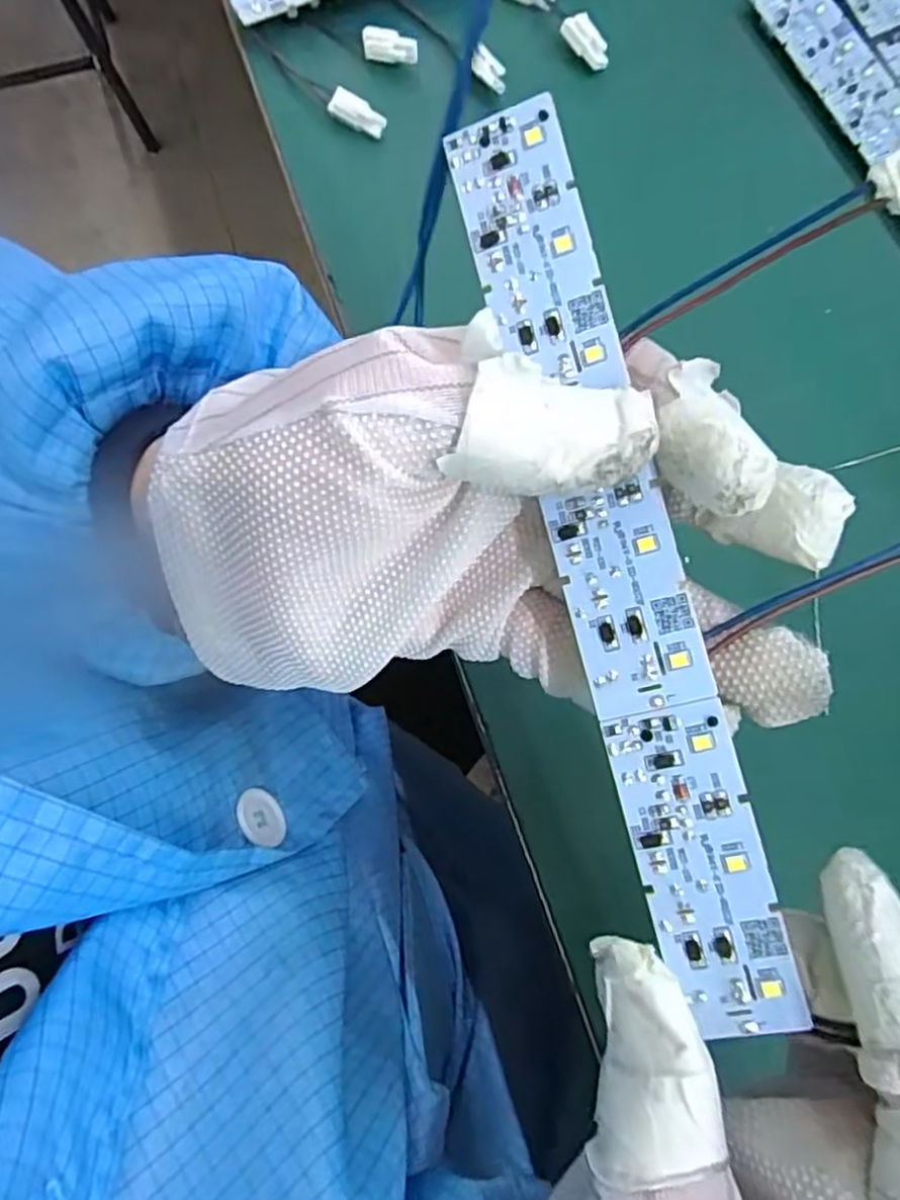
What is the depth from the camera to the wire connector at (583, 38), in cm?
32.7
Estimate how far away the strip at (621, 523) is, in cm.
14.7
